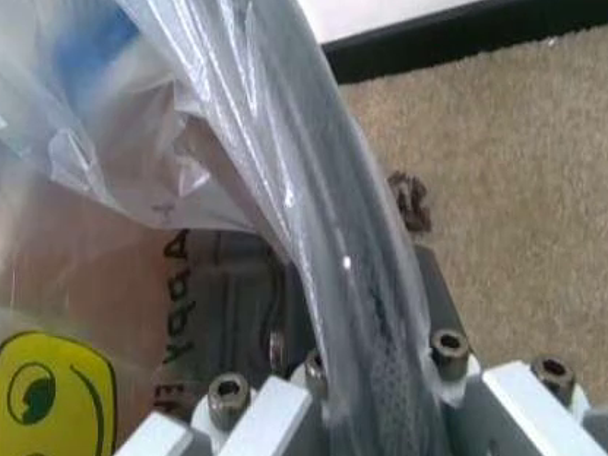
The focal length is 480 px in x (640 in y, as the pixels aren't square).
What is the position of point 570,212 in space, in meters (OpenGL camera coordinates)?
(0.231, 0.010, -0.414)

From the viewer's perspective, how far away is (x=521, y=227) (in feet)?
1.40

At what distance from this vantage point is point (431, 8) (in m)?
0.50

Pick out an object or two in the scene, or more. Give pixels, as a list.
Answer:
- plastic there (385, 376)

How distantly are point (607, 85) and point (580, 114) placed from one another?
0.03 m

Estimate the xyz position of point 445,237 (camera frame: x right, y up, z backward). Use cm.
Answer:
(13.3, -0.7, -45.1)

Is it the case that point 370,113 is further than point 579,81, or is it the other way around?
point 370,113

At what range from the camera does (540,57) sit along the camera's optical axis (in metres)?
0.49

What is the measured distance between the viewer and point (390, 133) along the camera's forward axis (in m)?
0.53

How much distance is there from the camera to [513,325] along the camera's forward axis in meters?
0.40

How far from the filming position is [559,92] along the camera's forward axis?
0.46 metres

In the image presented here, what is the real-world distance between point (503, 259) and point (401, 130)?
0.16m

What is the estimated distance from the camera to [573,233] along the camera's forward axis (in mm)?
406

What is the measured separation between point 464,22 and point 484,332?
0.25m

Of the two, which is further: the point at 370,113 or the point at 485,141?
the point at 370,113

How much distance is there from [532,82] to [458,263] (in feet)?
0.55

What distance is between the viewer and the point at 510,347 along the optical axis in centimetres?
38.9
